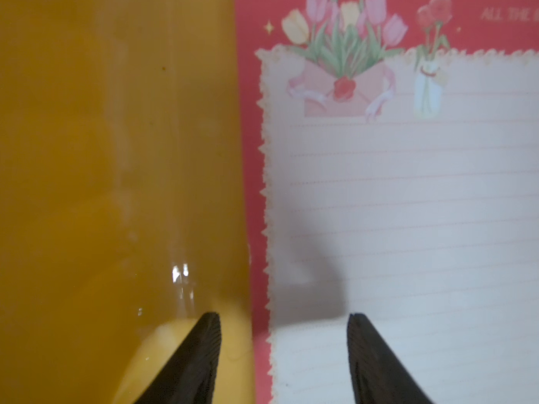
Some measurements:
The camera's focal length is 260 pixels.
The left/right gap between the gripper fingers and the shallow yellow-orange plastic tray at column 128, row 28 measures 0.046 metres left.
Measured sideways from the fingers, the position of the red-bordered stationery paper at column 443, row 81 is 0.055 metres right.
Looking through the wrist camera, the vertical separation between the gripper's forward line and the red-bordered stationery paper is 0.075 metres up.
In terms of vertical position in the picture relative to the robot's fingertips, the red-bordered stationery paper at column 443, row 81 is further up.
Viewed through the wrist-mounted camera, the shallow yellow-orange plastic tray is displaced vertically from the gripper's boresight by 0.090 metres up.
